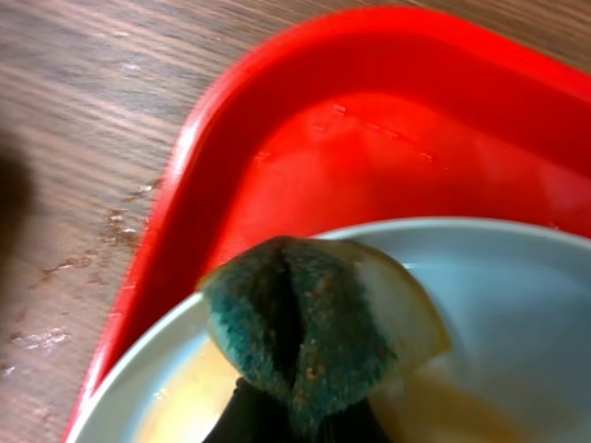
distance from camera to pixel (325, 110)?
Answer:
approx. 10.5 cm
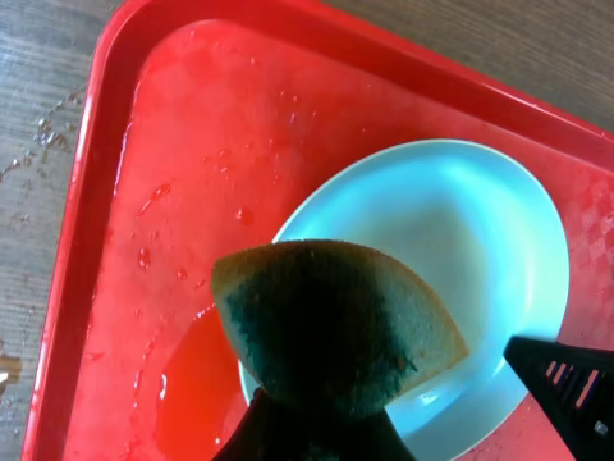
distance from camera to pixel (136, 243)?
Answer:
approx. 17.6 cm
